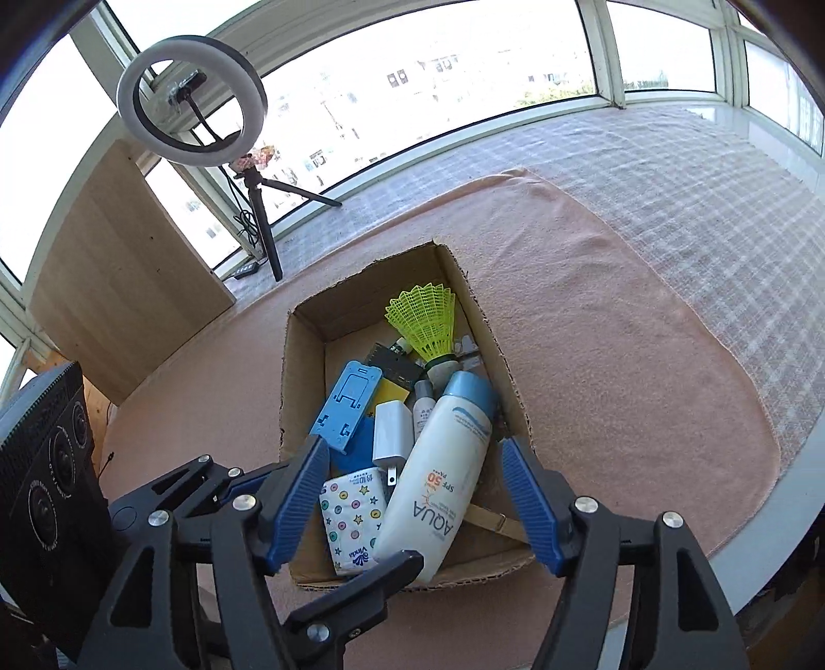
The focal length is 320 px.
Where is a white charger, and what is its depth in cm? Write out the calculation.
Pixel: (392, 431)
Edge pixels: (392, 486), (395, 400)
Size in pixels = √((395 - 392)² + (486 - 400)²) = 86 px
Physical size ≈ 6.3 cm
Distance = focal length · physical size / size in pixels = 320 · 6.3 / 86 = 23.4 cm
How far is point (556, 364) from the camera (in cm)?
24.5
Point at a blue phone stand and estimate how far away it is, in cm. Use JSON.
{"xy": [348, 407], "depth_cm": 25.7}
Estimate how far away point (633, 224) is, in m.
0.286
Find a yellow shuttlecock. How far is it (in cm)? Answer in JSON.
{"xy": [428, 320], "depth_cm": 25.5}
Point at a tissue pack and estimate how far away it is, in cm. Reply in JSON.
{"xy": [353, 518], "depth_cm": 20.2}
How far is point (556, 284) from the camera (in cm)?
28.2
